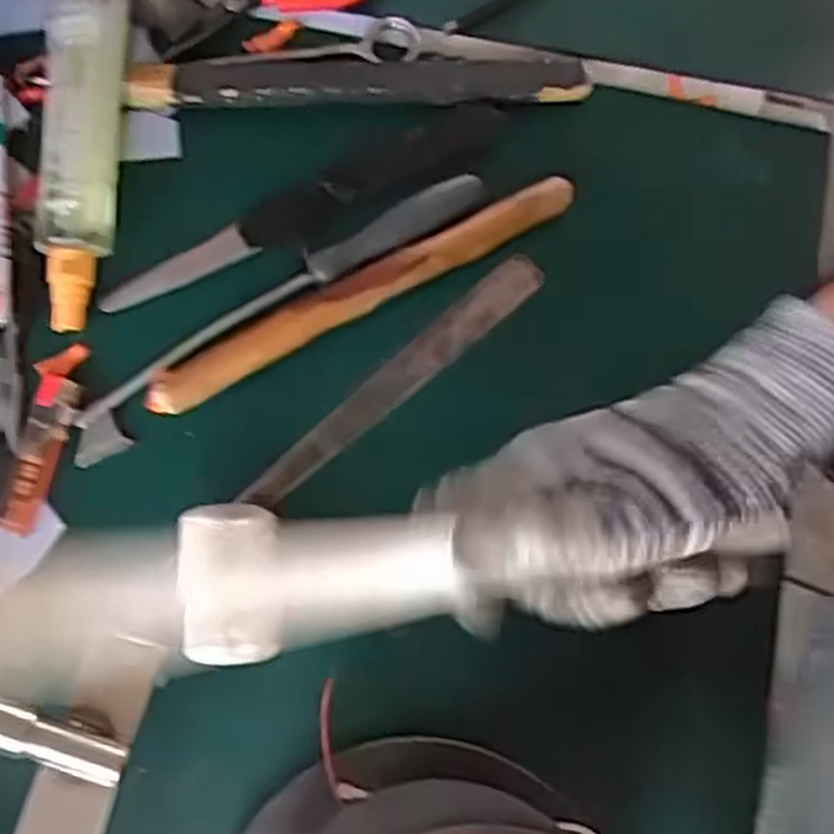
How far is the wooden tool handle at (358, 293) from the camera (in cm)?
50.7
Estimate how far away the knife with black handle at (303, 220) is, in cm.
52.4
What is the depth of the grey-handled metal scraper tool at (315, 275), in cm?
50.6
